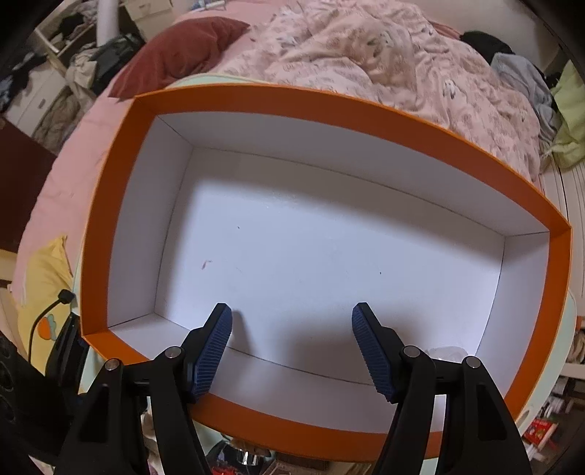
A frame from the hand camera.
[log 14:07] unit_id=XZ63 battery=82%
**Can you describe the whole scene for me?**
A robot's or hand-held gripper with two dark fingers is held over the near edge of a shallow, open container with a pale interior. Around it is a cluttered room, with a pink surface, a dark red cushion-like item and rumpled pale pink fabric behind the container, and assorted items along the edges.

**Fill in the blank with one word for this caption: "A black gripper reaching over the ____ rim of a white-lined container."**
Orange

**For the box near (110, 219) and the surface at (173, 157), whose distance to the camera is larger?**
the surface at (173, 157)

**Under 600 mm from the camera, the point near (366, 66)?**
yes

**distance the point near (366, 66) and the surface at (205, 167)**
445 mm

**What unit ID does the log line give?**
The unit ID in the log line is XZ63.

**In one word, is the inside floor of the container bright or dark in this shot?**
Bright

